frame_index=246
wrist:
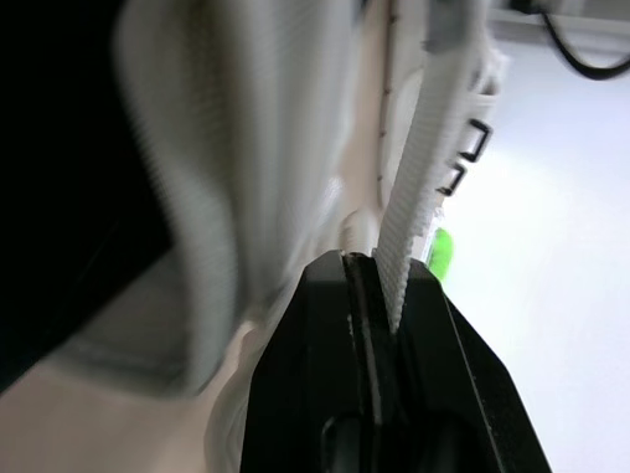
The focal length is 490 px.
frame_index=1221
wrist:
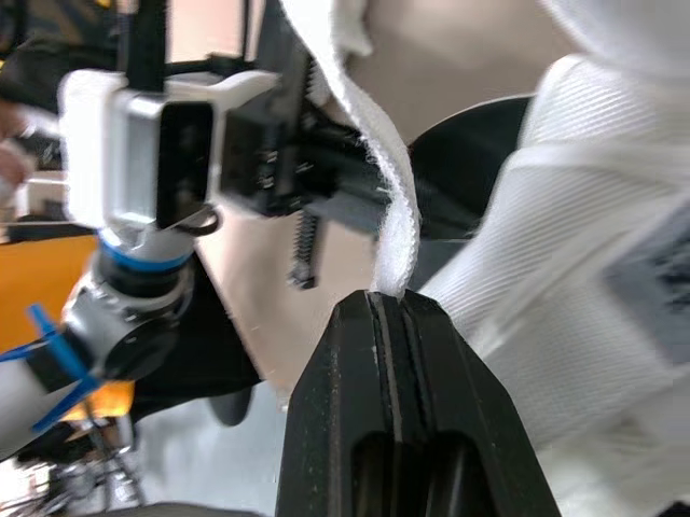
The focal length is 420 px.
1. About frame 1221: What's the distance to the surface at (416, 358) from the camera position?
around 6.7 cm
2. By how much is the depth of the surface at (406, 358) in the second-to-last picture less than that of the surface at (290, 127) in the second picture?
9.5 cm
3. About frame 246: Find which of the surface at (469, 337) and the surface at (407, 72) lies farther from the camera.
the surface at (407, 72)
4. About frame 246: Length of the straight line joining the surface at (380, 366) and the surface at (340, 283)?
around 1.3 cm
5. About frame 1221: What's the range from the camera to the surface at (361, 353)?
around 6.7 cm
